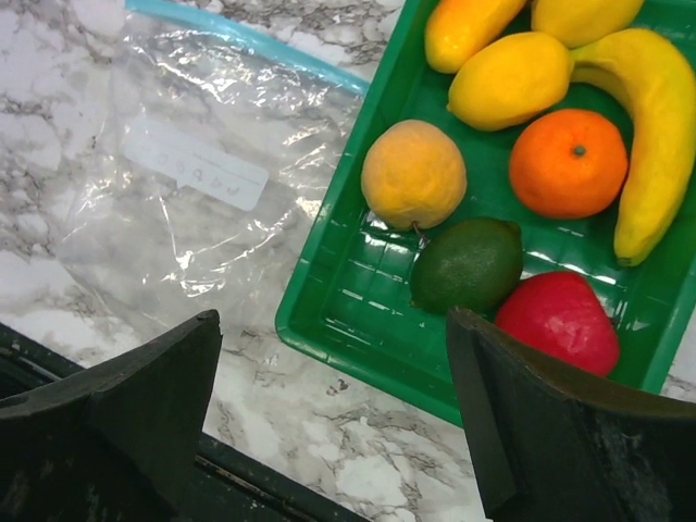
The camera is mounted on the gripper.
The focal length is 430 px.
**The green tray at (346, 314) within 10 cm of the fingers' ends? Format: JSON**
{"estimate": false}

